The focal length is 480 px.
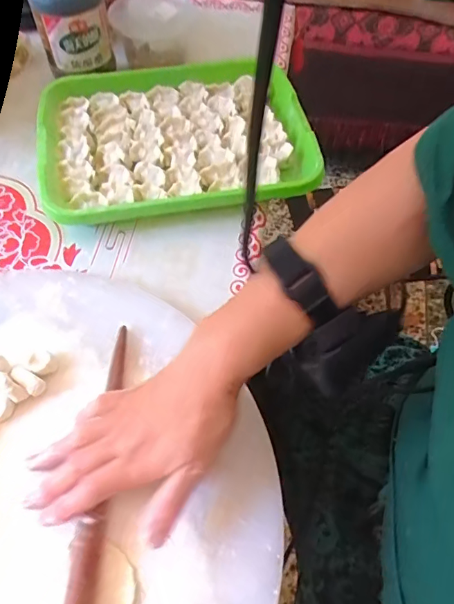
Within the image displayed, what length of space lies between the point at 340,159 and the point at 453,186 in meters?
1.382

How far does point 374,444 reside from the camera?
46.6 cm

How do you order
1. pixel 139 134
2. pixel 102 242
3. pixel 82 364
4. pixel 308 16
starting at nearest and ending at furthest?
pixel 82 364 → pixel 102 242 → pixel 139 134 → pixel 308 16

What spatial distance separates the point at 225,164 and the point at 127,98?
0.563ft

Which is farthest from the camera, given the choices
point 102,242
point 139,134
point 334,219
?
point 139,134

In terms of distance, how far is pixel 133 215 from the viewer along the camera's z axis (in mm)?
507

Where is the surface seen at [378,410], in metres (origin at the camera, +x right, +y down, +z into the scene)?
(0.148, 0.106, 0.465)

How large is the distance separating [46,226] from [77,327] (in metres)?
0.147

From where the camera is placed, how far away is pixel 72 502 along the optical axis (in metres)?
0.333

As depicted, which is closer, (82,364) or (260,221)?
(82,364)

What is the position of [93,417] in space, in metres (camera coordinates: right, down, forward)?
(-0.104, 0.090, 0.369)

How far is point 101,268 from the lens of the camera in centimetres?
49.7

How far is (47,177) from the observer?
1.692 feet

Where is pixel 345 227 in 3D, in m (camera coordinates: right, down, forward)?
(0.077, -0.048, 0.307)

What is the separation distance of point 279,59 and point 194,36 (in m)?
0.149

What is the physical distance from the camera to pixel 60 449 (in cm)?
36.3

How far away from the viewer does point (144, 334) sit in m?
0.438

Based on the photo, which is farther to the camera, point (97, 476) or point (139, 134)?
point (139, 134)

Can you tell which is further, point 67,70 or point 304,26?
point 304,26

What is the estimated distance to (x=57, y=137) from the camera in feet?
1.903

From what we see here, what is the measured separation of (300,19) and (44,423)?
3.657ft

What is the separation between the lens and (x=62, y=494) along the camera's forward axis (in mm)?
340

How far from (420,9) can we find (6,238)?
1150mm
